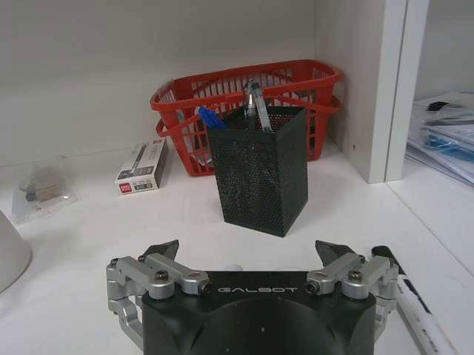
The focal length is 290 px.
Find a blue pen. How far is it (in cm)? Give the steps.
Position in the image: (209, 119)
Edge pixels: (201, 106), (219, 129)
Span in the image = sqrt((219 - 201)^2 + (129 - 106)^2) = 29 px
Real span ≈ 2.6 cm
Distance = focal length * real span / span in the image = 290 * 2.6 / 29 = 26.0 cm
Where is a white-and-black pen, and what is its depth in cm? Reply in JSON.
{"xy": [418, 311], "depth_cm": 18.7}
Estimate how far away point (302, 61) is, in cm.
47.7
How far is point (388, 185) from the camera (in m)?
0.333
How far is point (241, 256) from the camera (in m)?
0.270
